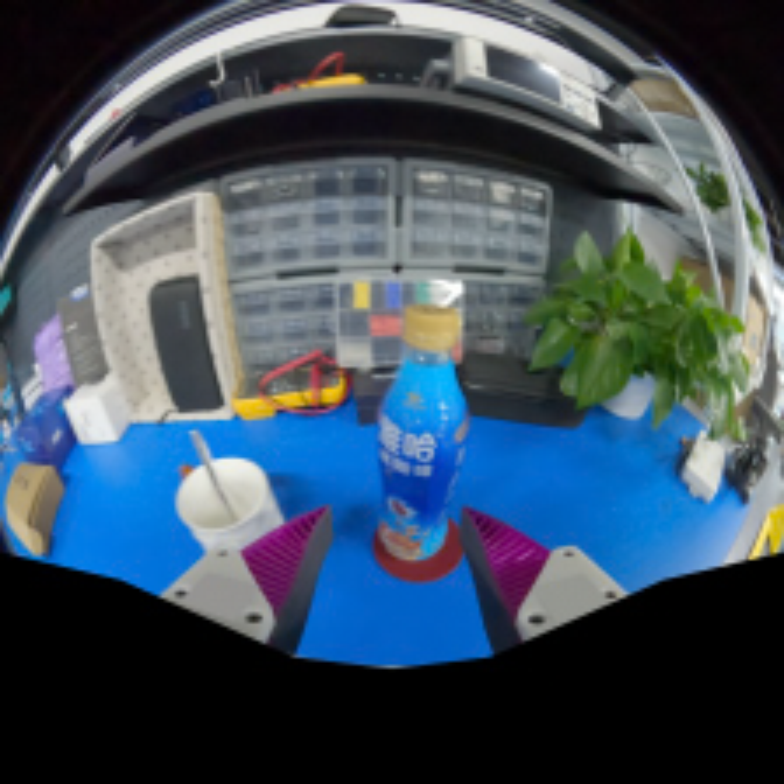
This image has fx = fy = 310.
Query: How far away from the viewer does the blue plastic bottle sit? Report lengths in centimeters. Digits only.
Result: 16.1
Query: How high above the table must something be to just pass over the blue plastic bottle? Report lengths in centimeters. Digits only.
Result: 22.4
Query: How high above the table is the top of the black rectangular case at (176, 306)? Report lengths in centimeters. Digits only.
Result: 21.7
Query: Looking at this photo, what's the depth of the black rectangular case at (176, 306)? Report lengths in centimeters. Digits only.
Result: 33.7
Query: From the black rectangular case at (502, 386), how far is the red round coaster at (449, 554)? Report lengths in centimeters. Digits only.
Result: 24.3
